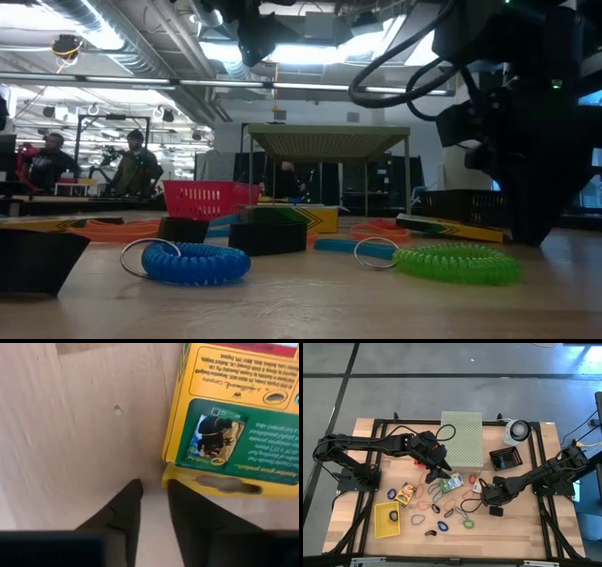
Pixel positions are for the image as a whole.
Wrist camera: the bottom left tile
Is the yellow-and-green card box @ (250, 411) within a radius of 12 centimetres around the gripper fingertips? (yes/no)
Yes

